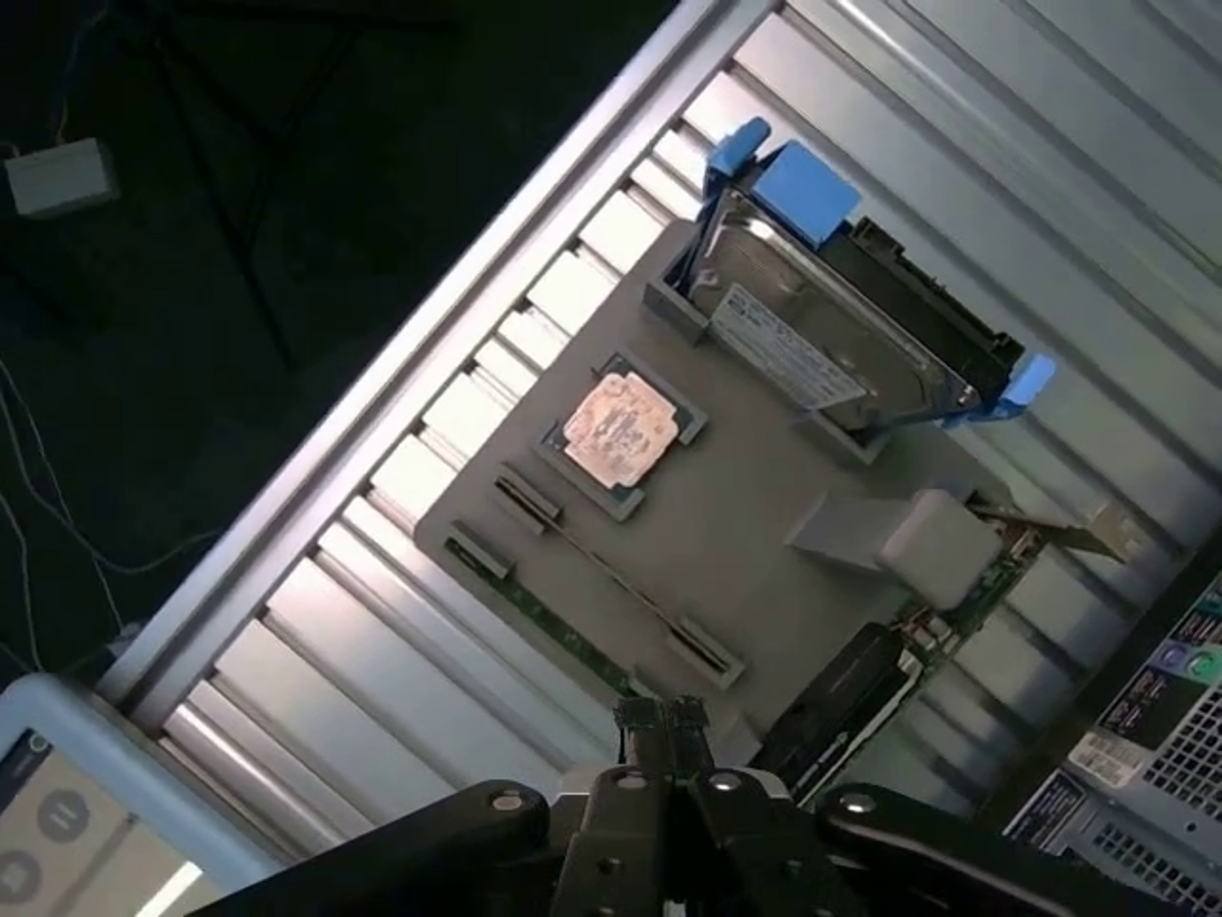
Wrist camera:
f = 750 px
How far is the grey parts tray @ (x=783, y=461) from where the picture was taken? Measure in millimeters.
Its depth is about 364 mm.

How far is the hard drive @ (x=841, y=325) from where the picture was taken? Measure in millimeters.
Its depth is about 236 mm.

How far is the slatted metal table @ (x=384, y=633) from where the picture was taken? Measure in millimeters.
Its depth is about 371 mm.

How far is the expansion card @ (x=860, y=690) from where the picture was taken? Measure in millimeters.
Its depth is about 293 mm.

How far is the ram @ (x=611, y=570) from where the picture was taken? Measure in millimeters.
Its depth is about 336 mm.

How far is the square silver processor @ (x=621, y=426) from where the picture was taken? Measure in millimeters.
Its depth is about 351 mm.

